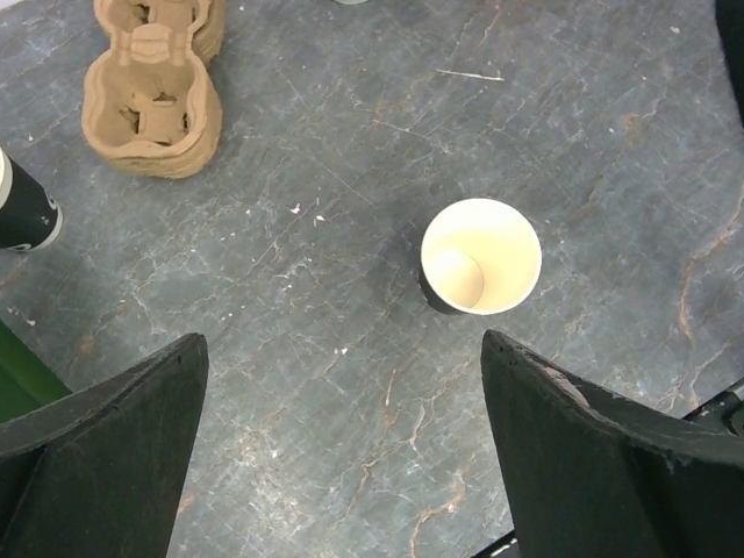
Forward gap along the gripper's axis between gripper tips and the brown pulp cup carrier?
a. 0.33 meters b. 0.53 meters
a. 0.33 meters
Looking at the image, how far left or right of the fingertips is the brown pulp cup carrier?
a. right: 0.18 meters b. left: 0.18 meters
b. left: 0.18 meters
